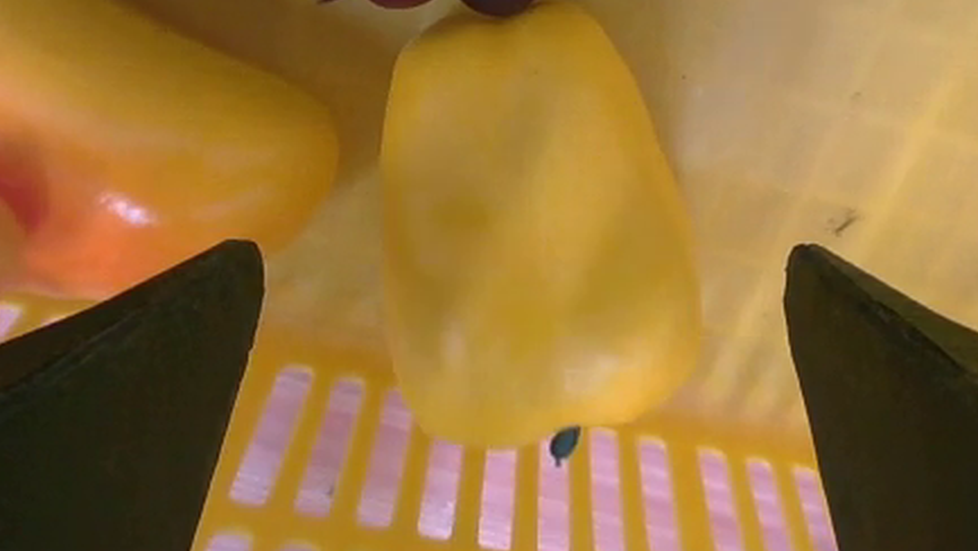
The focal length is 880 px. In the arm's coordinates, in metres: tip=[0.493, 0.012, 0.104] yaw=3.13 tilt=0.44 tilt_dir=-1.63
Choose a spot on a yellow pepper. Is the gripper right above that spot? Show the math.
Yellow pepper: pixel (543, 290)
Going straight down, the gripper lands at: (521, 233)
Offset right in the image ≈ 0.004 m
Offset up in the image ≈ -0.010 m
Image right, in the arm's axes = (cos(yaw), sin(yaw)) = (cos(3.13), sin(3.13)) = (-1.000, 0.012)
Image up, in the arm's axes = (-sin(yaw), cos(yaw)) = (-0.012, -1.000)
Move = offset right · image right + offset up · image up = 0.004 · (-1.000, 0.012) + (-0.010) · (-0.012, -1.000) = (-0.004, 0.010) m
New position = tip + move = (0.493, 0.012) + (-0.004, 0.010) = (0.489, 0.022) m
Length of the move = √((-0.004)² + 0.010²) = 0.011 m
Lined up (within 0.02 m)? 0.011 < 0.02, so yes
